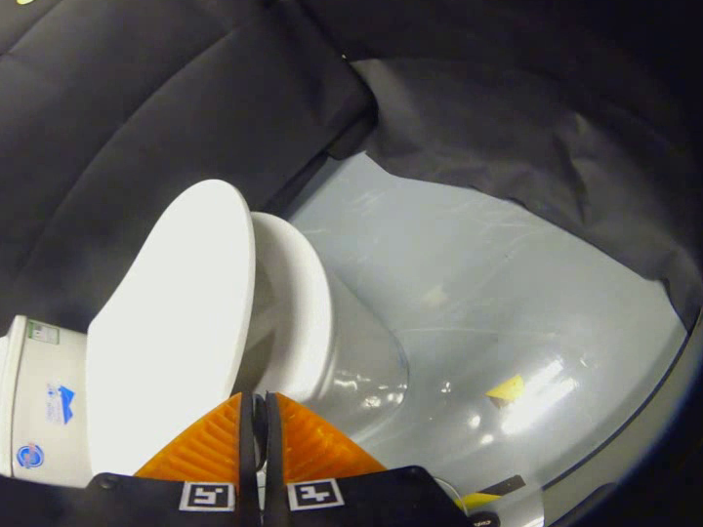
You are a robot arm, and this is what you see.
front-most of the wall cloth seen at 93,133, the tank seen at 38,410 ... the tank
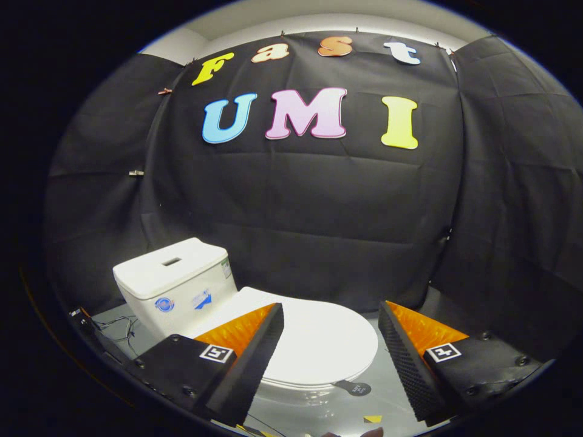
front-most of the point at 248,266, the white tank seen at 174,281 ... the white tank seen at 174,281
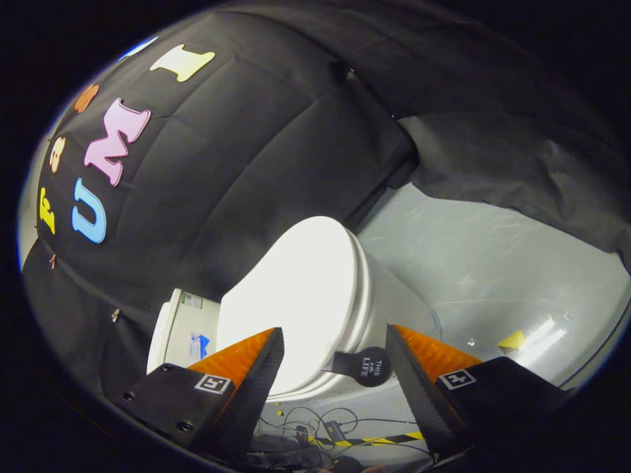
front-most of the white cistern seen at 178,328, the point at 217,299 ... the white cistern seen at 178,328
